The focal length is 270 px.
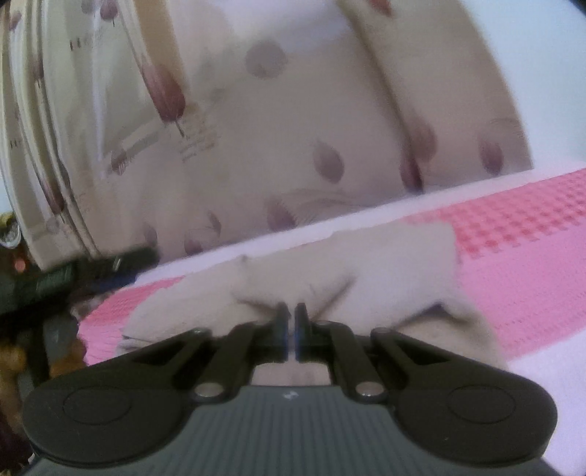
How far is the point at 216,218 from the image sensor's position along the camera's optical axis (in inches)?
22.95

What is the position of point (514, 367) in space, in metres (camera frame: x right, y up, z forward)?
(0.144, -0.079, 0.123)

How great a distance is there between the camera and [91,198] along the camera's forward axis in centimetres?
61.1

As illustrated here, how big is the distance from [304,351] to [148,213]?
699 mm

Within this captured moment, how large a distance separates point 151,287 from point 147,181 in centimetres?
26.5

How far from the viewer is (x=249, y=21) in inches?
15.31

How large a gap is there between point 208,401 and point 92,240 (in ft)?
2.790

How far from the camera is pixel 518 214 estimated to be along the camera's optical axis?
276mm

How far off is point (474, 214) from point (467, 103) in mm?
210

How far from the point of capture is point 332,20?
360 mm

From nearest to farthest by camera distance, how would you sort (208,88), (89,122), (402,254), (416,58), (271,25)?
1. (402,254)
2. (416,58)
3. (271,25)
4. (208,88)
5. (89,122)

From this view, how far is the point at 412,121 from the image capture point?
384mm

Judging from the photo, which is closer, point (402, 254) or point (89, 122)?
point (402, 254)

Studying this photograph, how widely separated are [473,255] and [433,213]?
14.1 centimetres

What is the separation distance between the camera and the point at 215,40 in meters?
0.415

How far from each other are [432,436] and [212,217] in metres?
0.589

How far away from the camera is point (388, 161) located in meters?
0.463

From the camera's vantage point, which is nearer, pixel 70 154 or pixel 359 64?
pixel 359 64

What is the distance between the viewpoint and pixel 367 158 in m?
0.471

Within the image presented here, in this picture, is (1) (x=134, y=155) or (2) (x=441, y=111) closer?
(2) (x=441, y=111)

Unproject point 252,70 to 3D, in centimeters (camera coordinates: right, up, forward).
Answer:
(-7.9, 33.2, 43.8)

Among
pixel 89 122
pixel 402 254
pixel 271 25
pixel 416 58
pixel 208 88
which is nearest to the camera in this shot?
pixel 402 254

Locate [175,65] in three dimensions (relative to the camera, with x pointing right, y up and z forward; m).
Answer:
(-0.233, 0.356, 0.416)
